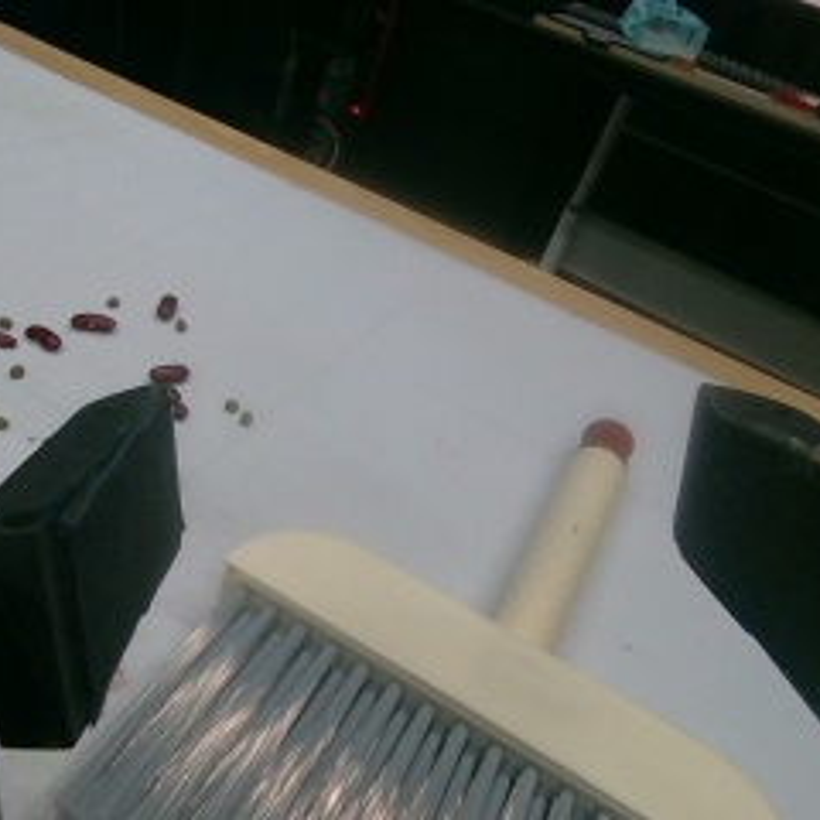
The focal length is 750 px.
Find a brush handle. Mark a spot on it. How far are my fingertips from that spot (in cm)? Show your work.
Where the fingertips would meet: at (430, 453), depth ~ 11.2 cm
Brush handle: at (541, 592), depth ~ 24.8 cm
Forward = object depth - fingertip depth = 24.8 - 11.2 = 13.6 cm
Right of the fingertips ~ 4.8 cm
Down from the fingertips ~ 5.5 cm
Total distance = sqrt(forward**2 + right**2 + down**2) = sqrt(13.6**2 + 4.8**2 + 5.5**2) = 15.4 cm
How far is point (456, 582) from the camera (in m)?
0.250
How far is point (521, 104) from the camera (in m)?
1.655
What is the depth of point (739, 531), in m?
0.085
